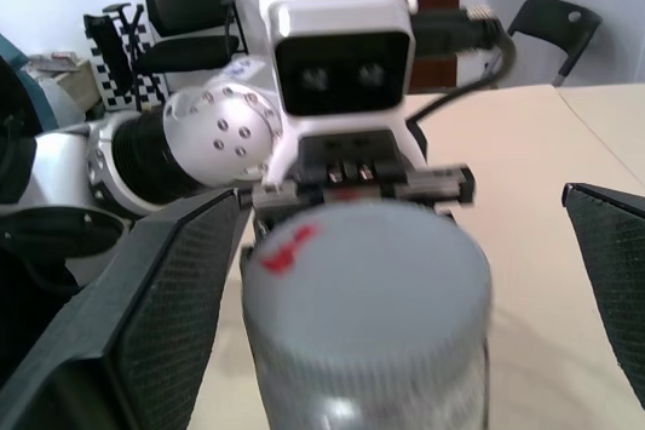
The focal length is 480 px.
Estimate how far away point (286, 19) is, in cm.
13.5
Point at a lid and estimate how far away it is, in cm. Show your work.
Pixel: (363, 265)
Opposite edges: (243, 298), (490, 298)
Size in pixels = 490 - 243 = 247 px
Real size ≈ 4.5 cm
Depth = focal length · real size / size in pixels = 480 · 4.5 / 247 = 8.7 cm
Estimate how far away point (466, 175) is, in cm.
15.8
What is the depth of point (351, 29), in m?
0.136
